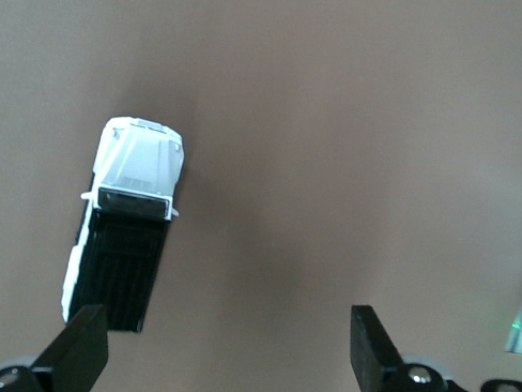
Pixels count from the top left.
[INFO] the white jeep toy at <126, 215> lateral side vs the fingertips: left
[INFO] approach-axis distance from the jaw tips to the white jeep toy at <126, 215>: 6.5 cm
